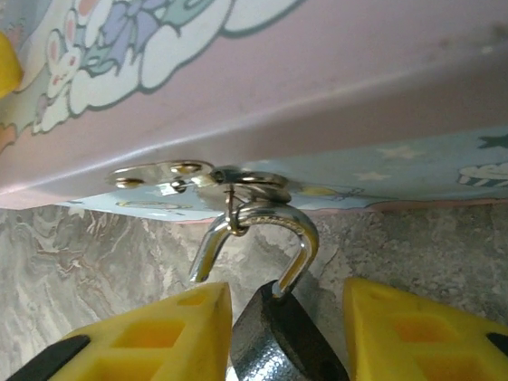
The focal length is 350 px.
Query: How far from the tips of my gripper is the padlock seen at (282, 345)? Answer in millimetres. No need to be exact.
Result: 12 mm
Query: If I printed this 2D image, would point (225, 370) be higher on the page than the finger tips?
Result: no
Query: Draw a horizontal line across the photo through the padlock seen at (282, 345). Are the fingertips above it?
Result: yes
